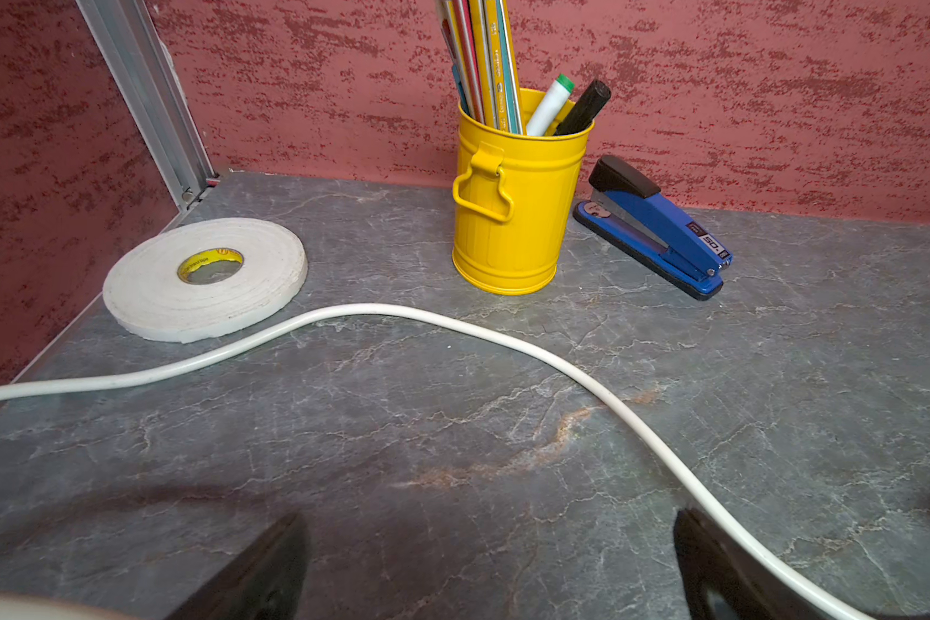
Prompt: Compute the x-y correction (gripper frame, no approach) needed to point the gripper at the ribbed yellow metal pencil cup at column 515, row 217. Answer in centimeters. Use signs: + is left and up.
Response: [-1.8, 3.1]

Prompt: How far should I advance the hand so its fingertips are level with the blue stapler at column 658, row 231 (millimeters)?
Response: 261

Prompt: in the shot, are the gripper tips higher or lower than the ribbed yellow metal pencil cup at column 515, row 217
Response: lower

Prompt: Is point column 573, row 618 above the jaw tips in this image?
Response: no

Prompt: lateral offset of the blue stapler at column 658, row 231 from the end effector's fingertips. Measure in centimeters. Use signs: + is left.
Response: -14.8

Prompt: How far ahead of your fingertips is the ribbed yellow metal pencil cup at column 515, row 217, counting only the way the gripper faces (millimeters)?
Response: 192

